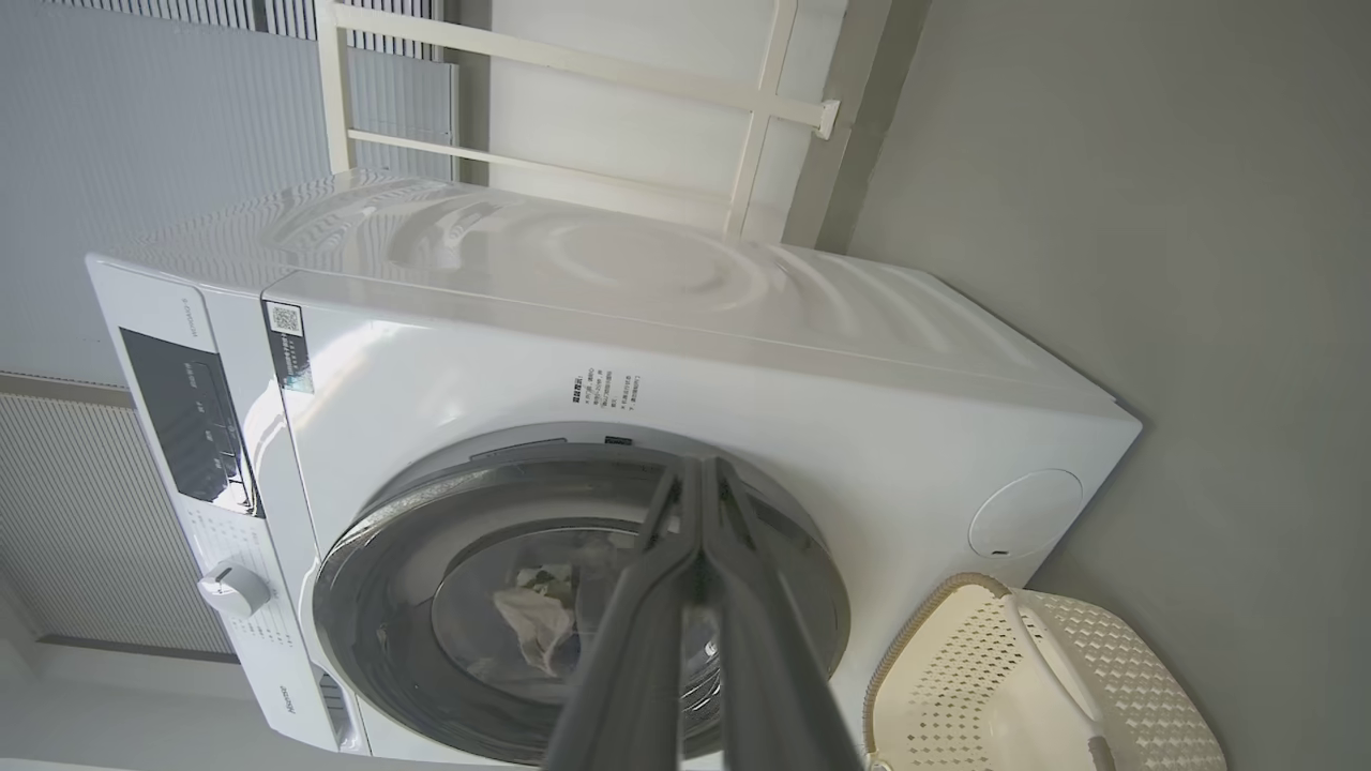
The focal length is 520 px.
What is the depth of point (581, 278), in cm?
42.9
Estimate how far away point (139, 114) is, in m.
0.902
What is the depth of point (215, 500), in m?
0.403
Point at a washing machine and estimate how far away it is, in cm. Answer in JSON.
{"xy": [431, 357], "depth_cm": 33.9}
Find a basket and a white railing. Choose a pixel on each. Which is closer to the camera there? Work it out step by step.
Basket: pixel (1021, 683), depth ≈ 51.0 cm
White railing: pixel (807, 114), depth ≈ 97.2 cm
Compare the depths: 51.0 < 97.2
Answer: basket
